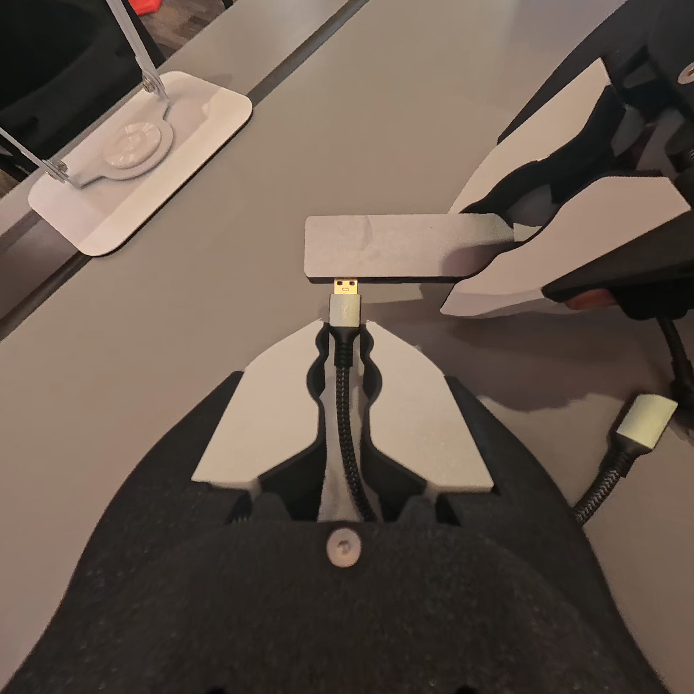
1. In this picture, how far from the camera is the loose silver plug near (644, 426)? Use centimetres. Reply in plain English.
That's 14.7cm.
2. For this image, determine the depth of pixel (251, 436). Use centimetres. Reply in plain English.
Somewhere near 7.3cm.
3. what is distance of the grey desk near (232, 338) to the camera
Use centimetres. Reply in plain English.
21.8cm, roughly.
4. Find the depth of pixel (79, 198). Use centimetres. Reply in plain English.
About 29.6cm from the camera.
5. Measure the loose silver plug near (644, 426) to the grey desk near (232, 338), straight line. Use centimetres. Reply in plain English.
Somewhere around 25.0cm.
